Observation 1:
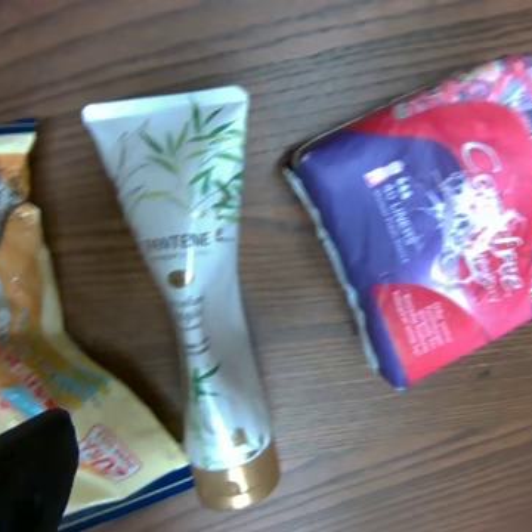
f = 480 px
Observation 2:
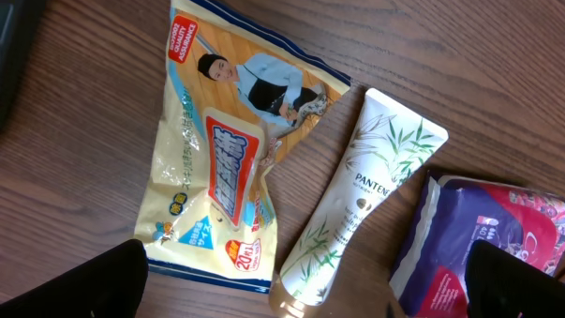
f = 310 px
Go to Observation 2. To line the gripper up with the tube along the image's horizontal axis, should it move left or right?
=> right
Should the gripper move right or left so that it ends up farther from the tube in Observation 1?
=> right
